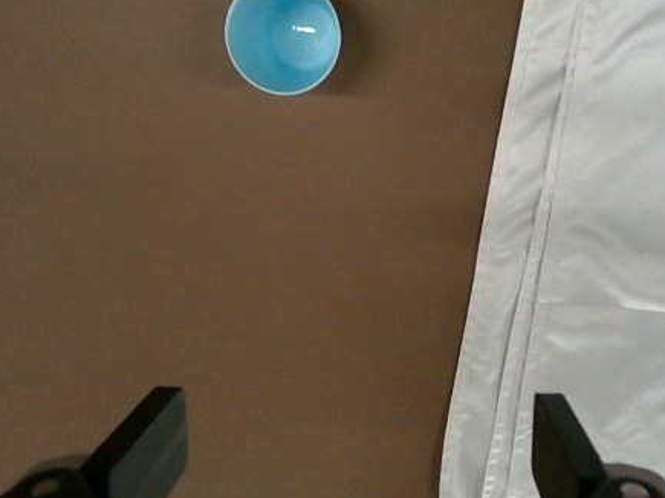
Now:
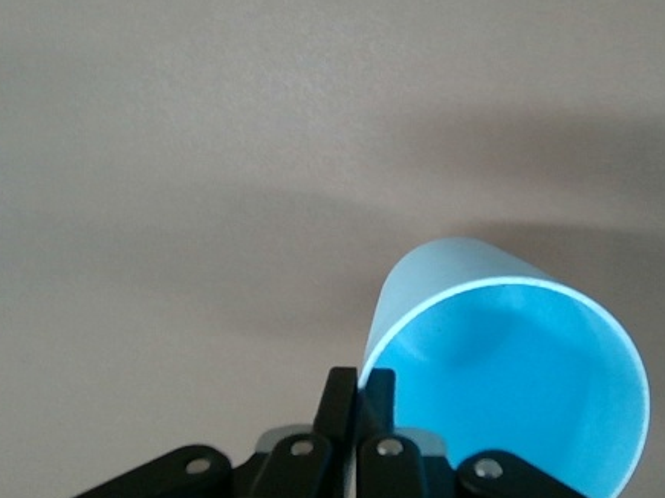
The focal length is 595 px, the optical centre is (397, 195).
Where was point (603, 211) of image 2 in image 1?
out of view
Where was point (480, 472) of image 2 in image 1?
on the gripper
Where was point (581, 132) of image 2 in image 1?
out of view
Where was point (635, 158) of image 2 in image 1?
out of view
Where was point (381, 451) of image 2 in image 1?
on the gripper
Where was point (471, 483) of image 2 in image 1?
on the gripper
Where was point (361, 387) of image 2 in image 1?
on the gripper
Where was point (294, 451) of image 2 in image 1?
on the gripper
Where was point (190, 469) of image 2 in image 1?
on the gripper
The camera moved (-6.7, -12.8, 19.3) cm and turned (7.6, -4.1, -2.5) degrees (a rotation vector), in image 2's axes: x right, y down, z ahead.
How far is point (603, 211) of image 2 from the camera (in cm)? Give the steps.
Same point in image 1: out of view, so can't triangulate
Depth by eye ≈ 27.4 cm
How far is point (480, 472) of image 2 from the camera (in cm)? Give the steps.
Same point in image 1: it moves with the camera, so can't triangulate
Depth by eye ≈ 10.8 cm
